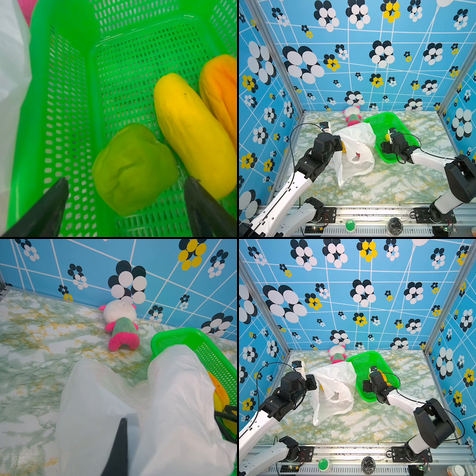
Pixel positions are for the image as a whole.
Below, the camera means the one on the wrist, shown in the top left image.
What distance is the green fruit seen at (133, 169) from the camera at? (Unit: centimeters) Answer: 11.9cm.
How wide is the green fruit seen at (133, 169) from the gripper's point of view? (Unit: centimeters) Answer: 6.8cm wide.
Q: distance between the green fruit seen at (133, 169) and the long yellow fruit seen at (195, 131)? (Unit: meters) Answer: 0.070m or so.
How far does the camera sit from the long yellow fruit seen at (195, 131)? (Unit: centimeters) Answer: The depth is 14.3cm.
